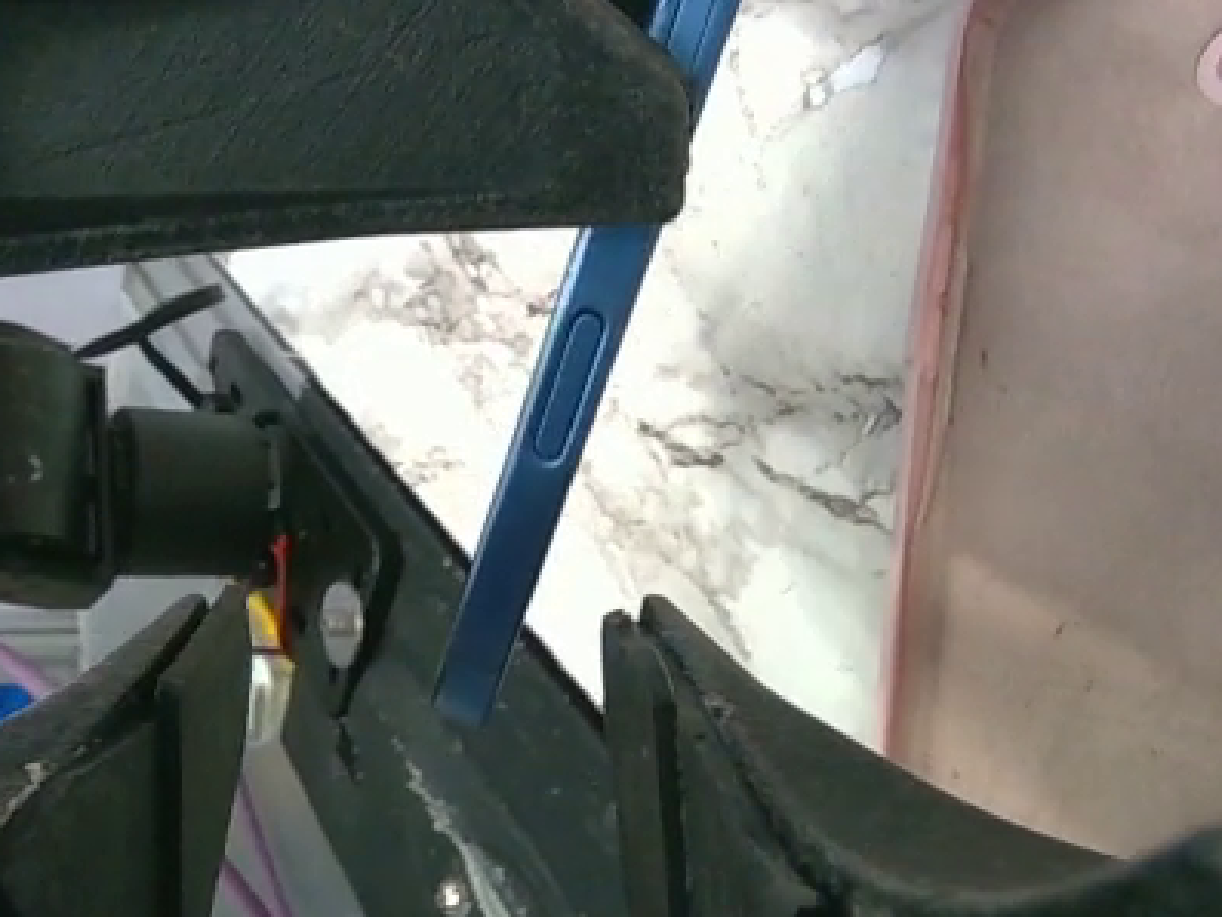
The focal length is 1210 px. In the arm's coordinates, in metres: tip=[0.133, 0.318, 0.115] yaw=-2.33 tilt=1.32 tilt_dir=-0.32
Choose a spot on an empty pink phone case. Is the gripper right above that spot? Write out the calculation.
Empty pink phone case: at (1165, 401)
Going straight down, the gripper lands at: (982, 641)
Gap right in the picture ~ 0.036 m
Gap up in the picture ~ 0.032 m
Picture right, in the arm's axes = (cos(yaw), sin(yaw)) = (cos(-2.33), sin(-2.33)) = (-0.688, -0.725)
Picture up, in the arm's axes = (-sin(yaw), cos(yaw)) = (0.725, -0.688)
Move = gap right * picture right + gap up * picture up = 0.036 * (-0.688, -0.725) + 0.032 * (0.725, -0.688) = (-0.002, -0.048) m
New position = tip + move = (0.133, 0.318) + (-0.002, -0.048) = (0.131, 0.270) m
Length of the move = sqrt((-0.002)**2 + (-0.048)**2) = 0.048 m
Lined up (within 0.02 m)? 0.048 >= 0.02, so no
